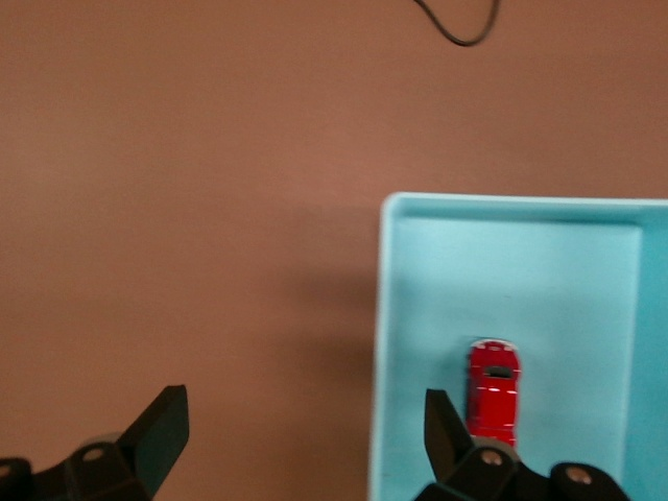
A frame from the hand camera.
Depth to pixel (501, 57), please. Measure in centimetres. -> Looks like 38 centimetres.
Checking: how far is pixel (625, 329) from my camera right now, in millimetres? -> It's roughly 373 millimetres from the lens.
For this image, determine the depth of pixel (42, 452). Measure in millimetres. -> Its depth is about 471 millimetres.
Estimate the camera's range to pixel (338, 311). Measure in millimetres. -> Depth: 411 millimetres.
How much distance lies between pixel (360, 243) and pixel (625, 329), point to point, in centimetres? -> Close to 26 centimetres.
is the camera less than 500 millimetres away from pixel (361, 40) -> yep
